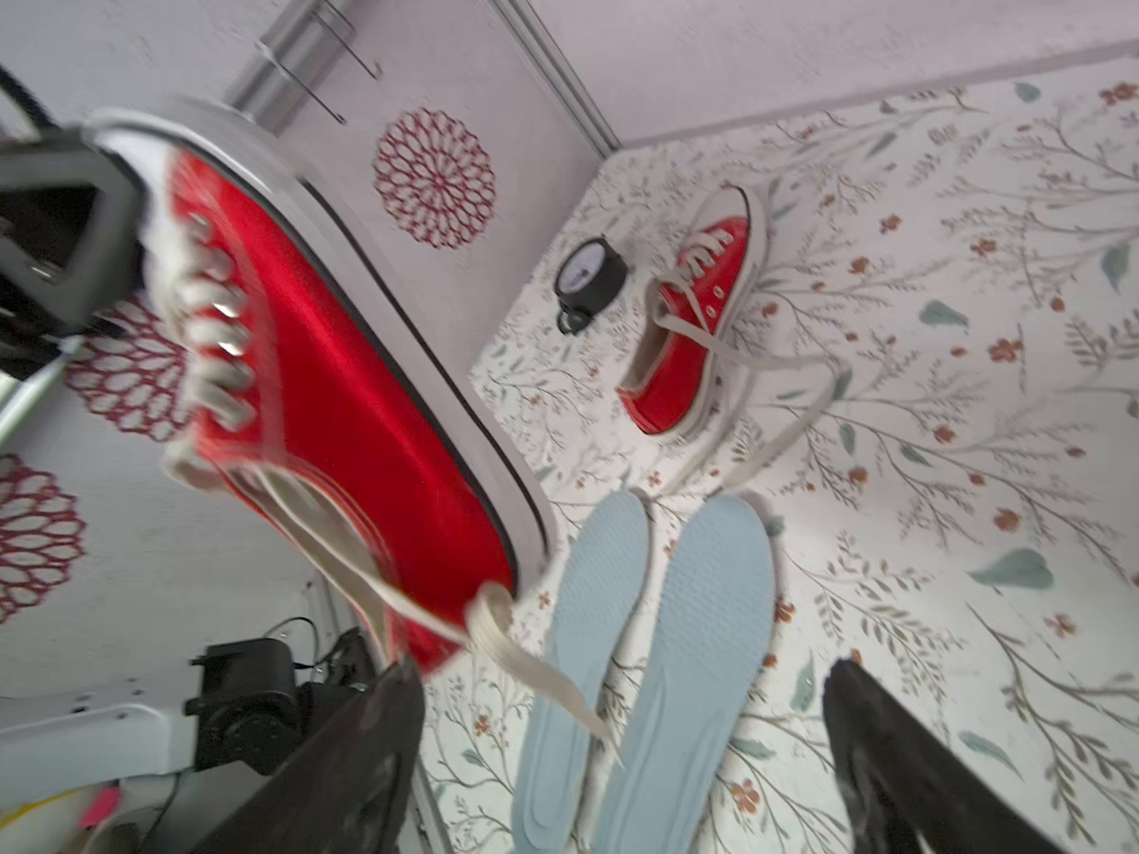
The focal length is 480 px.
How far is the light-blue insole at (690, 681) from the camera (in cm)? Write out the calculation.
Actual size ≈ 6.9 cm
Endpoints: (646, 670), (747, 697)
Size in the image = √((747 − 646)² + (697 − 670)²) = 105 px
Distance from the camera = focal length × actual size ÷ size in the image = 480 × 6.9 ÷ 105 = 31.5 cm
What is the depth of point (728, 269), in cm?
41.4
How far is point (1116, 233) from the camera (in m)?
0.283
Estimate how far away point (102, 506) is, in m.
0.559
